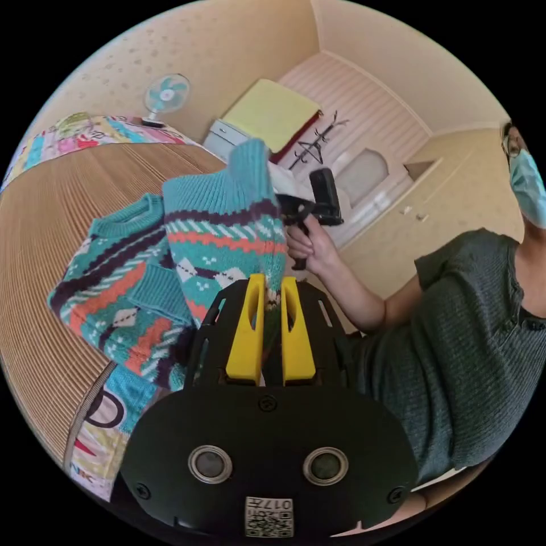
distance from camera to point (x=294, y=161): 2.32m
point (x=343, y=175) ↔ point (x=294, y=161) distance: 0.89m
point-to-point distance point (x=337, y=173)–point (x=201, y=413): 3.14m
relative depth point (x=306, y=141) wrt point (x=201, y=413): 2.02m
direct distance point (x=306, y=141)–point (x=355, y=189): 1.19m
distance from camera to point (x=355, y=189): 2.39m
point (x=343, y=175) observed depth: 2.31m
